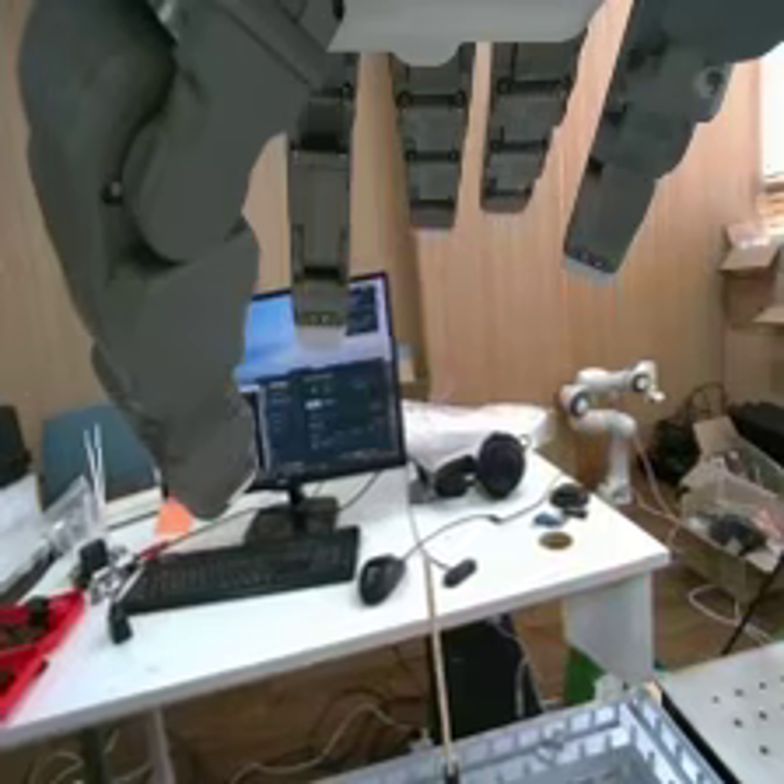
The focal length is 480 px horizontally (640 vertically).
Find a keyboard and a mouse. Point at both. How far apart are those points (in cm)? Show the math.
Keyboard: at (302, 561), depth ~ 90.8 cm
Mouse: at (379, 575), depth ~ 78.8 cm
Offset in the image plane ~ 15.1 cm
Depth offset = 90.8 - 78.8 = 12.0 cm
Straight-line distance = sqrt(offset in the image plane**2 + depth offset**2) = sqrt(15.1**2 + 12.0**2) = 19.3 cm
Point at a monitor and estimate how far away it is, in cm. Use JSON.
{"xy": [323, 411], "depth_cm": 105.4}
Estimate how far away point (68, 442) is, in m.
2.433
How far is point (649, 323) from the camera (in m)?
2.850
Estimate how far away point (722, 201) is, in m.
2.822
